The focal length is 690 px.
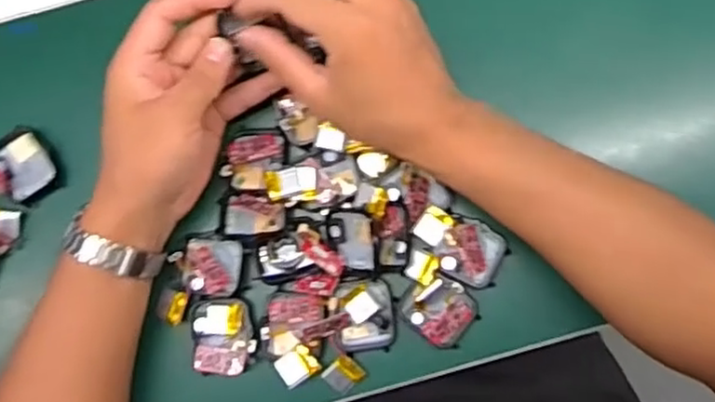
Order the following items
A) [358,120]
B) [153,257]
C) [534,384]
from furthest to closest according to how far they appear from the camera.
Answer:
[534,384], [153,257], [358,120]

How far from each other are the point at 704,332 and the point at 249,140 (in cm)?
28.7

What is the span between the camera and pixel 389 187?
433mm

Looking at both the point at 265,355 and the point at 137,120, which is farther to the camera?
the point at 265,355

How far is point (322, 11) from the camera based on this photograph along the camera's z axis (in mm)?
350

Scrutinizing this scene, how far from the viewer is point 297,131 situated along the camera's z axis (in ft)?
1.45

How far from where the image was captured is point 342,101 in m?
0.37

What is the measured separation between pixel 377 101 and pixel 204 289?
164mm

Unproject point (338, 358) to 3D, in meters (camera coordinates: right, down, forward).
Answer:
(-0.011, 0.096, 0.427)

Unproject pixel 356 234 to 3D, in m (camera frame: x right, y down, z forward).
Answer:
(0.000, 0.020, 0.430)

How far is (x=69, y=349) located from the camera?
1.298 feet

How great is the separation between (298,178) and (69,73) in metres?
0.23

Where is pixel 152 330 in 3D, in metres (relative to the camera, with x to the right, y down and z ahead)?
(-0.126, 0.080, 0.438)

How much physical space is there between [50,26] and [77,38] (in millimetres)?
20

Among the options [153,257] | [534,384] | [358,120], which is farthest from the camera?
[534,384]

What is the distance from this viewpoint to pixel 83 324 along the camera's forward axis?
0.40 metres

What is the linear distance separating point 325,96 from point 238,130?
100 mm

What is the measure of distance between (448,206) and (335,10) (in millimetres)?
147

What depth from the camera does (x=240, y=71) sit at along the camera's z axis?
42.1 centimetres

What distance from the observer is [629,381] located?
25.99 inches

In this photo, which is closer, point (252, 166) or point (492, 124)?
point (492, 124)

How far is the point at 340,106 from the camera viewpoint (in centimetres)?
36.9

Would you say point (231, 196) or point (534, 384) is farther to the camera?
point (534, 384)
